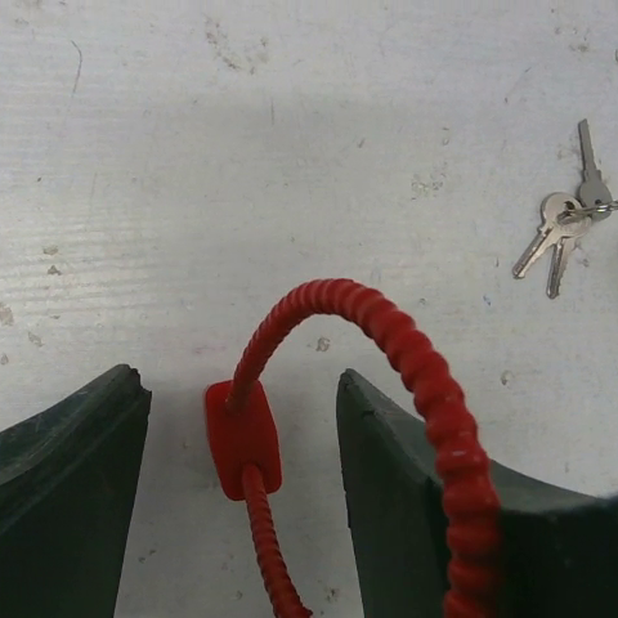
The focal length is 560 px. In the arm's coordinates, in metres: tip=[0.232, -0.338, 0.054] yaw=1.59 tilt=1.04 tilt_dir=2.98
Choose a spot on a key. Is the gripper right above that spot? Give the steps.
Key: at (560, 202)
Spot straight below the gripper: (213, 380)
Gap right in the picture ≈ 0.145 m
Gap up in the picture ≈ 0.074 m
Picture right, in the arm's axes = (cos(yaw), sin(yaw)) = (cos(1.59), sin(1.59)) = (-0.019, 1.000)
Picture up, in the arm's axes = (-sin(yaw), cos(yaw)) = (-1.000, -0.019)
Move = gap right × picture right + gap up × picture up = 0.145 × (-0.019, 1.000) + 0.074 × (-1.000, -0.019) = (-0.077, 0.144) m
Target = tip + move = (0.232, -0.338) + (-0.077, 0.144) = (0.155, -0.194) m
Distance to move = √((-0.077)² + 0.144²) = 0.163 m
Lined up (within 0.02 m)? 0.163 ≥ 0.02, so no
